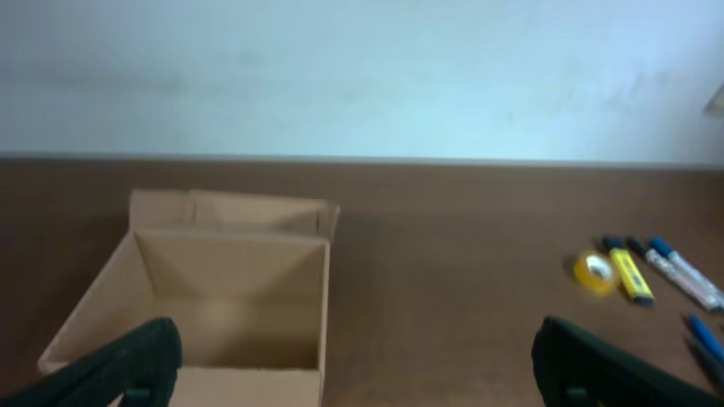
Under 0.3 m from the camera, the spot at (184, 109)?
no
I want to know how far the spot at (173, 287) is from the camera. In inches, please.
15.6 in
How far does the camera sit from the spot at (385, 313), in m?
0.423 m
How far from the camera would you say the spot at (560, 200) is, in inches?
25.3 in
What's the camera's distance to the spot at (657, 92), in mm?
680 mm
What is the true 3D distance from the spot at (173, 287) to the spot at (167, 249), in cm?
6.0 cm
